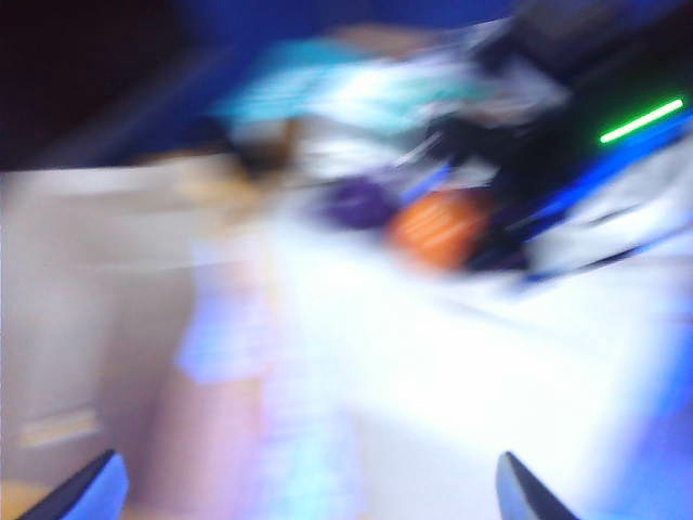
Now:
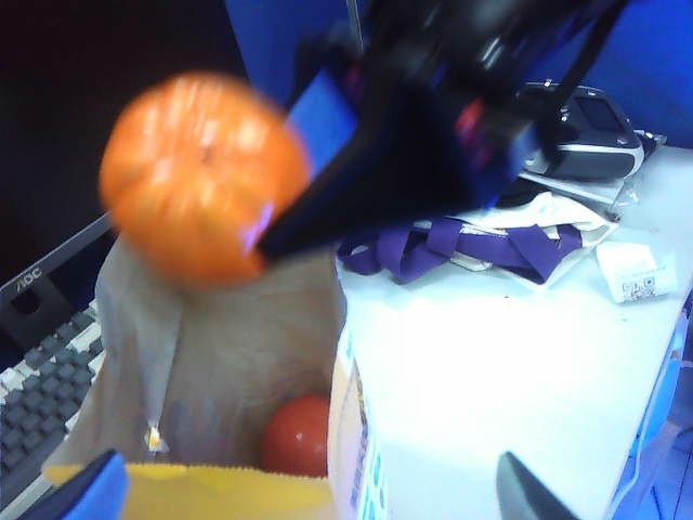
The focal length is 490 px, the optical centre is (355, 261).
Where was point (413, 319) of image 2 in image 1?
[388, 281]
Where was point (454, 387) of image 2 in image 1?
[425, 356]
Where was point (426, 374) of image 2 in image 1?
[396, 341]
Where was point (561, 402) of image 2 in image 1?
[537, 375]
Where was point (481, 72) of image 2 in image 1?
moved
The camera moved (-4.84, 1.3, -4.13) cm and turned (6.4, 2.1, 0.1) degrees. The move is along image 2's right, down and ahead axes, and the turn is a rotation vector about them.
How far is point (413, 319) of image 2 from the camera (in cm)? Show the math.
Same point in image 1: (388, 281)
Lens distortion: small
Corrected for the turn = (388, 281) rotated by (-6.4, -2.1, -0.1) degrees = (370, 336)
Shift in x = 370 - 413 = -43 px
Pixels from centre = 370 - 355 = 15 px
Depth = (focal length * move right - pixels from centre * move ahead) / shift = (490 * (-4.84) - 15 * (-4.13)) / (-43) = (-2371.6 - (-61.95)) / (-43) = -2309.65 / (-43) = 53.7 cm
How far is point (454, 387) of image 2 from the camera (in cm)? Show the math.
Same point in image 1: (425, 356)
Lens distortion: small
Corrected for the turn = (425, 356) rotated by (-6.4, -2.1, -0.1) degrees = (409, 414)
Shift in x = 409 - 454 = -45 px
Pixels from centre = 409 - 355 = 54 px
Depth = (focal length * move right - pixels from centre * move ahead) / shift = (490 * (-4.84) - 54 * (-4.13)) / (-45) = (-2371.6 - (-223.02)) / (-45) = -2148.58 / (-45) = 47.7 cm
